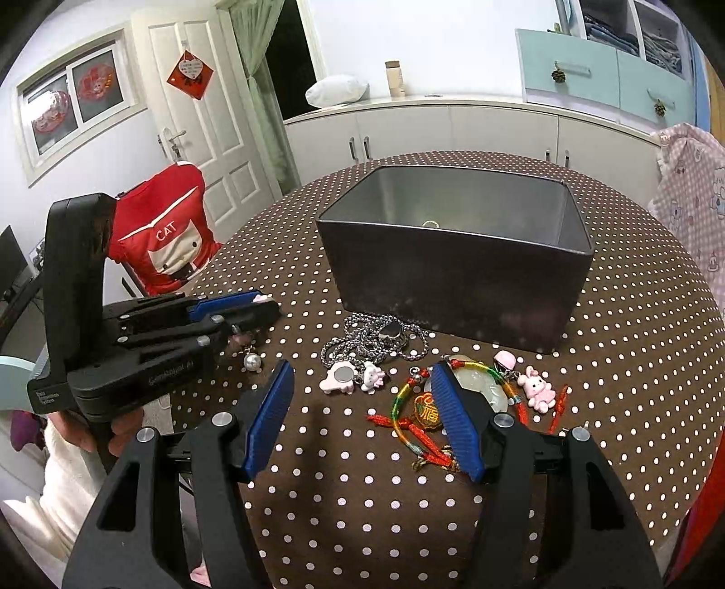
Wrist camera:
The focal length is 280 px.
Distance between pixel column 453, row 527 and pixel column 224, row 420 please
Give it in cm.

Approximately 10 centimetres.

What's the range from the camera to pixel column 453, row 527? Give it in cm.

About 8 centimetres from the camera.

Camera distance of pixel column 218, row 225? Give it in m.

That's 1.73 metres.

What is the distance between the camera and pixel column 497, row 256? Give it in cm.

It's roughly 11 centimetres from the lens.

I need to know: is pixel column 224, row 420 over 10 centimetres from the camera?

No.

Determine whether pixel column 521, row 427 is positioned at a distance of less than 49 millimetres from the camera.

No.

